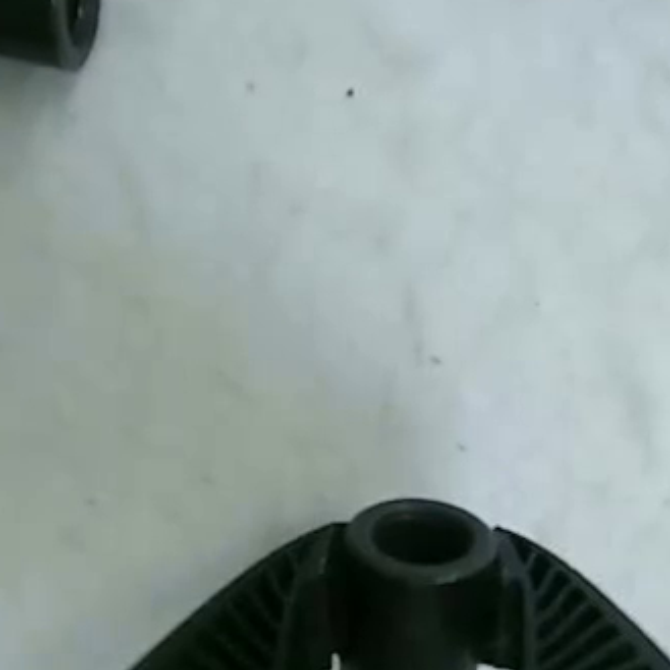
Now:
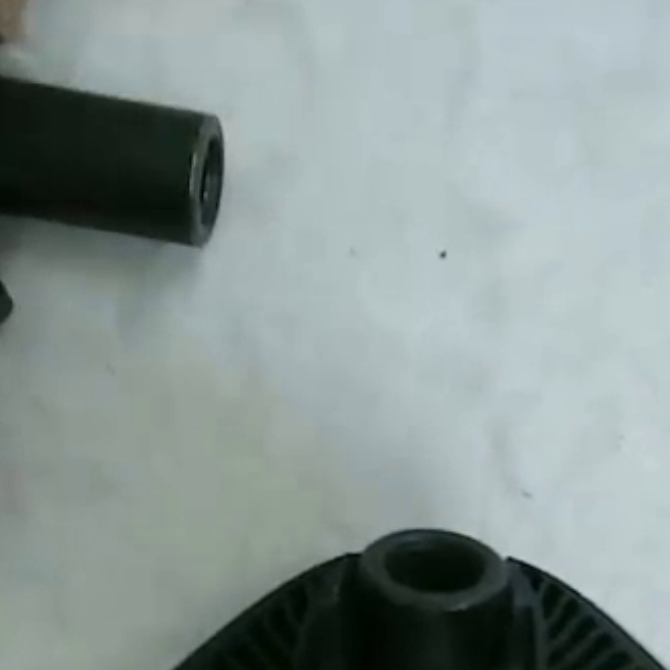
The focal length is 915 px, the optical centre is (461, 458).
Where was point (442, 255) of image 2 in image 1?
[349, 93]
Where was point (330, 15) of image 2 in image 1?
out of view
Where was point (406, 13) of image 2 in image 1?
out of view
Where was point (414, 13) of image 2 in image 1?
out of view
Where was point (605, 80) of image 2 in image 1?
out of view
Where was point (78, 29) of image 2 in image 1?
out of view
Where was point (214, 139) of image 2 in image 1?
out of view
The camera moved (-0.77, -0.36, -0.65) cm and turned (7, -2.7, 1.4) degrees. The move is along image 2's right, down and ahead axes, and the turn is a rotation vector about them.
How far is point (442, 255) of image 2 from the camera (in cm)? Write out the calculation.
Same point in image 1: (349, 93)
Lens distortion: small
Without the rotation = (349, 93) rotated by (-7, 2.7, -1.4) degrees = (389, 221)
Disparity in x = 389 − 442 = -53 px
Pixels from centre = 389 − 461 = -72 px
Depth = (focal length × move right − pixels from centre × move ahead) / disparity = (915 × (-0.77) − (-72) × (-0.65)) / (-53) = (-704.55 − 46.8) / (-53) = -751.35 / (-53) = 14.2 cm
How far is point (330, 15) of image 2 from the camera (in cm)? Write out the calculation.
Same point in image 1: out of view, so can't triangulate
Estimated depth ≈ 14.3 cm
